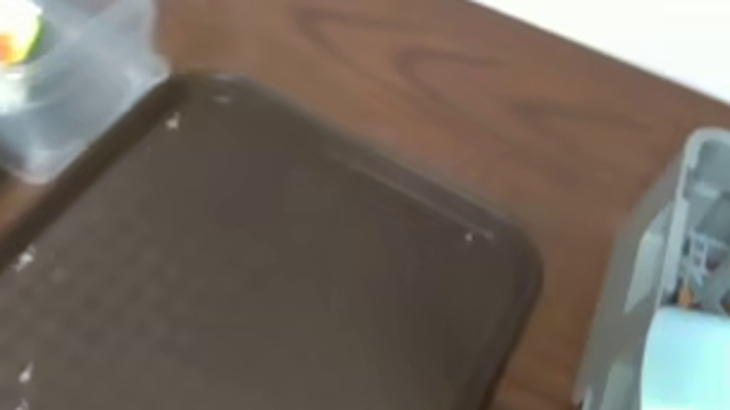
What's the distance from my viewpoint to the point at <359, 384>? Roughly is fine.
Answer:
about 18 inches
Distance between the point at <547, 206> and the point at <640, 368> please
Roughly is fine.
Answer:
about 8 inches
Range to the point at <545, 244>? Roughly is fine.
Answer:
about 21 inches
Seen from the camera, which is farther off, the point at <640, 368> or the point at <721, 270>?
Answer:
the point at <721, 270>
